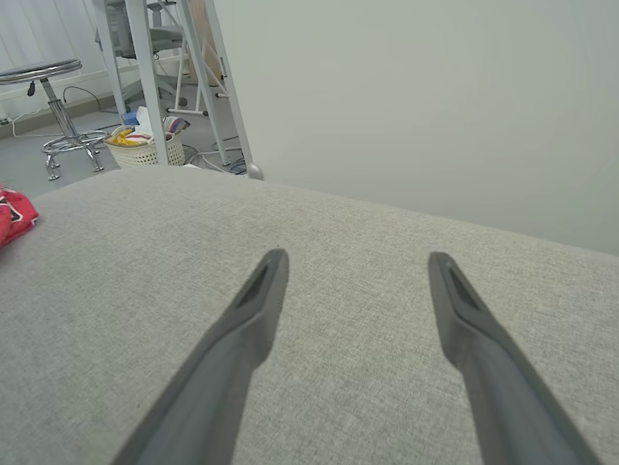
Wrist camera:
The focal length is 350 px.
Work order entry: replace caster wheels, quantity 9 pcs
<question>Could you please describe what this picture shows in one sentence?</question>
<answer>Two grey gripper fingers reach over a wide grey fabric-like surface beside a plain pale panel, with part of a red item at the left edge and a stool, a basket and other furniture in the background.</answer>
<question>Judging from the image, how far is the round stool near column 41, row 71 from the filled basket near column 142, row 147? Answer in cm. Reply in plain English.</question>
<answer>Straight line: 53.1 centimeters.</answer>
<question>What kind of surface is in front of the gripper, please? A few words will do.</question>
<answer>A speckled grey, fabric-like surface</answer>
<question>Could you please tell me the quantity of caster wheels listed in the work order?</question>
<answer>9 pcs</answer>
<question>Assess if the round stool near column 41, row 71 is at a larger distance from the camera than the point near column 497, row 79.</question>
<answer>Yes</answer>
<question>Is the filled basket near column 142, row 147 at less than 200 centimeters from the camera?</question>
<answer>Yes</answer>
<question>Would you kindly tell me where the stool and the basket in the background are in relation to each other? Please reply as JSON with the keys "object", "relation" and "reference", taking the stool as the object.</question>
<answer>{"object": "stool", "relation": "next to", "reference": "basket"}</answer>
